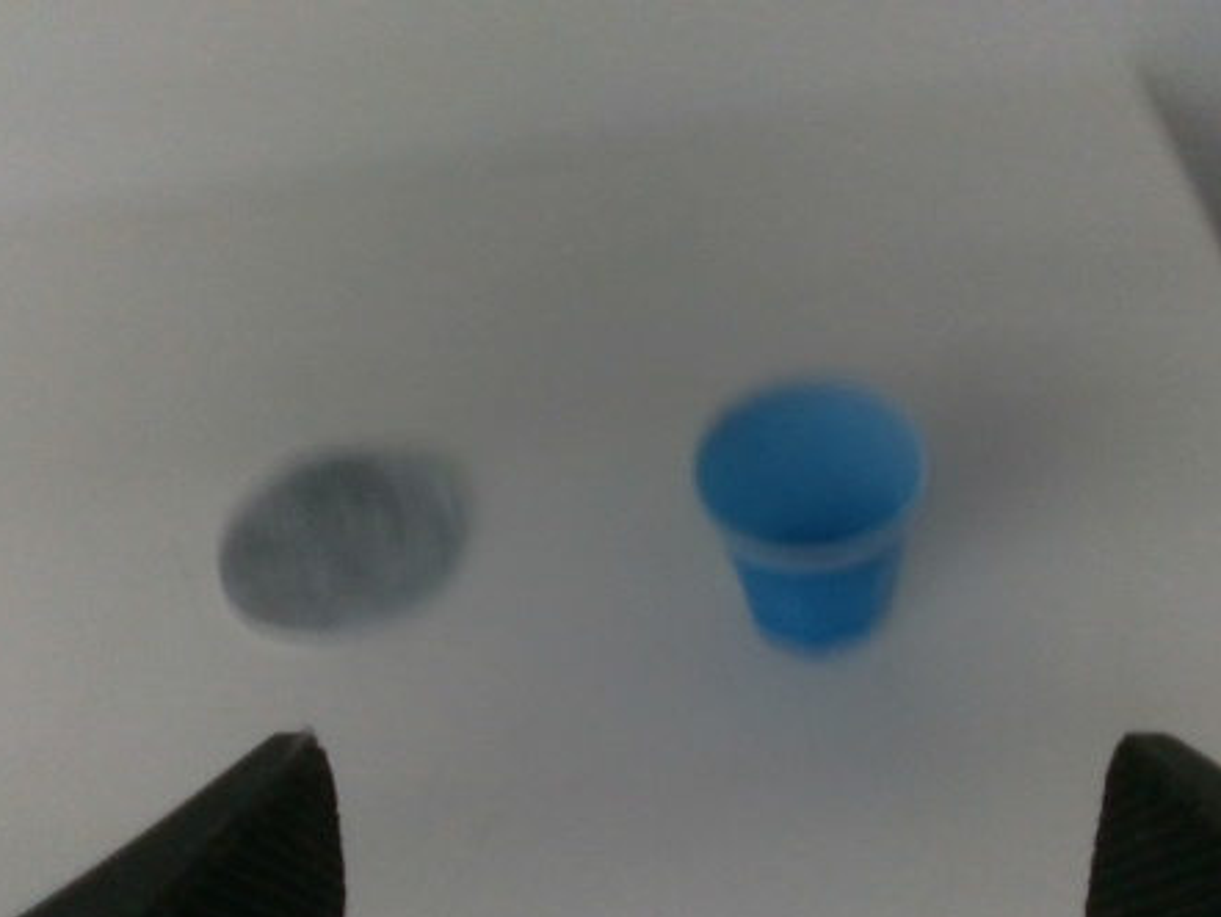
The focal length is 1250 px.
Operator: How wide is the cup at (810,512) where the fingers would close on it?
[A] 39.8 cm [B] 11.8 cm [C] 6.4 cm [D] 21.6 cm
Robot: [C]
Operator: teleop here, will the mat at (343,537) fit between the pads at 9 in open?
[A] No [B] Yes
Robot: [B]
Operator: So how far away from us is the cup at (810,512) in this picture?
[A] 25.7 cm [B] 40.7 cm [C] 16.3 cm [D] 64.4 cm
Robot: [B]
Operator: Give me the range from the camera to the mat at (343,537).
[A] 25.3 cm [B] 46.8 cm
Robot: [B]
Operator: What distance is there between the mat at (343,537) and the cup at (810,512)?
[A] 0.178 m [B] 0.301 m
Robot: [A]
